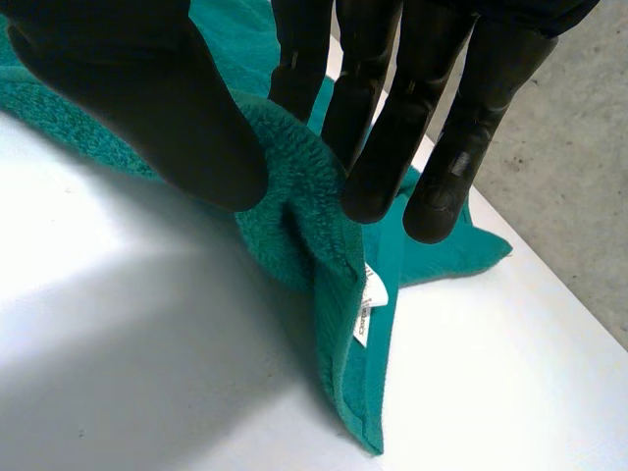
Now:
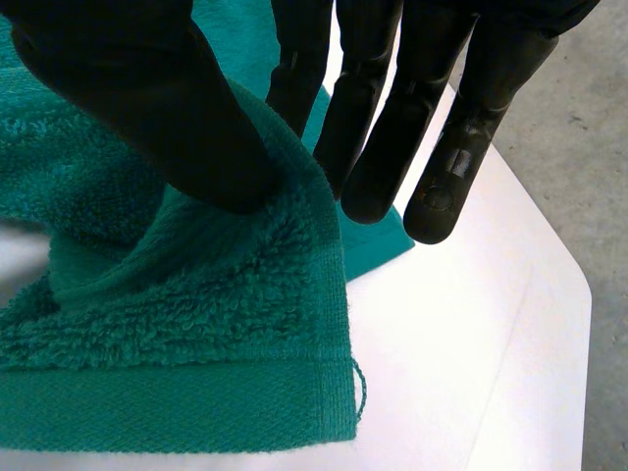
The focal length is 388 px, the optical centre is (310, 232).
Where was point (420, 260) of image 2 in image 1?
[547, 428]
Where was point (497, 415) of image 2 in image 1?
out of view
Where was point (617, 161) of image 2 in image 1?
out of view
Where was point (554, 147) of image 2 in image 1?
[623, 277]
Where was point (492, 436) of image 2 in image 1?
out of view
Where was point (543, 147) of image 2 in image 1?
[610, 277]
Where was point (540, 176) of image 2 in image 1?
[611, 305]
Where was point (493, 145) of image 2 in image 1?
[554, 274]
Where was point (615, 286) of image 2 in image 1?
out of view
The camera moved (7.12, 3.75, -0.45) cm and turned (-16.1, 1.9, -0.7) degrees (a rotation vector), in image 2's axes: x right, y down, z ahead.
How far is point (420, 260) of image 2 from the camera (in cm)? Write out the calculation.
In image 1: (547, 428)
Lens distortion: small
Corrected for the turn = (547, 428) rotated by (16.1, -1.9, 0.7) degrees = (508, 305)
Disparity in x = 508 - 420 = 88 px
Pixels from centre = 508 - 310 = 198 px
Depth = (focal length · move right - pixels from centre · move ahead) / disparity = (388 · 7.12 - 198 · (-0.45)) / 88 = (2762.56 - (-89.1)) / 88 = 2851.66 / 88 = 32.4 cm
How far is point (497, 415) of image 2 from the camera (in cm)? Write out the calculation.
In image 1: out of view, so can't triangulate
Estimated depth ≈ 29.8 cm
